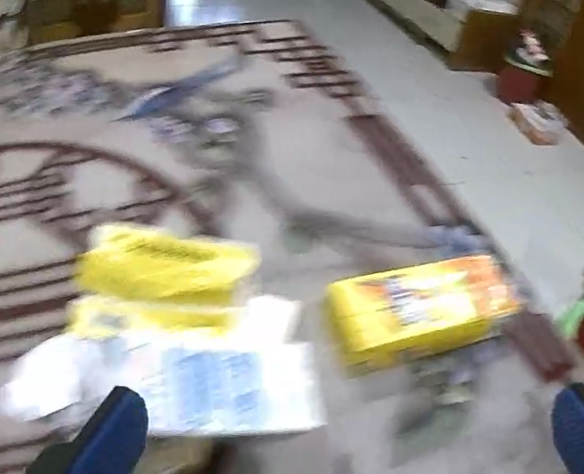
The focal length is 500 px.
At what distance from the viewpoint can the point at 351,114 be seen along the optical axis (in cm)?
55.9

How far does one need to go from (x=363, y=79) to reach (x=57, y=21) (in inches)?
58.43

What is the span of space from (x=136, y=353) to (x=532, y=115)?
7.669 ft

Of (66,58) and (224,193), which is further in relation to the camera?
(66,58)

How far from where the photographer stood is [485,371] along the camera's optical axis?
33.8cm

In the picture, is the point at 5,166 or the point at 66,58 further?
the point at 66,58

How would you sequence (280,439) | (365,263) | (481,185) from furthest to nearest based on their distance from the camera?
1. (481,185)
2. (365,263)
3. (280,439)

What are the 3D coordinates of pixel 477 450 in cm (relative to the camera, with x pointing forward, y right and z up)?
(29.3, 12.0, -14.1)

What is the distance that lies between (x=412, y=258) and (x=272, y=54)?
0.375 metres

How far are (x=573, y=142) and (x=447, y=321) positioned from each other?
2359 millimetres

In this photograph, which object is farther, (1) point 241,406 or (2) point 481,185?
(2) point 481,185

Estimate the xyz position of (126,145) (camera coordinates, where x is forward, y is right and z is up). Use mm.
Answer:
(467, -163, 89)

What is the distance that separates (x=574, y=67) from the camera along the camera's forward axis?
2129 mm

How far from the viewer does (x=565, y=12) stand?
207.8 centimetres

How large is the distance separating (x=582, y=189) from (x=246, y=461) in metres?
2.127

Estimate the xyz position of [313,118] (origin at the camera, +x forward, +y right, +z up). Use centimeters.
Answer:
(54.1, 2.2, 13.1)

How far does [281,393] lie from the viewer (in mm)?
261

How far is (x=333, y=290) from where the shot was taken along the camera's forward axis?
0.332m

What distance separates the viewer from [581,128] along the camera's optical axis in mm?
2184

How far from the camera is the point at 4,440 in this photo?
257 millimetres

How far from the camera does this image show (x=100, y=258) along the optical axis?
31.4 centimetres

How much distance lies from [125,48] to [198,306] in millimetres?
447

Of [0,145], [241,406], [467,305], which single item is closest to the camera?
[241,406]
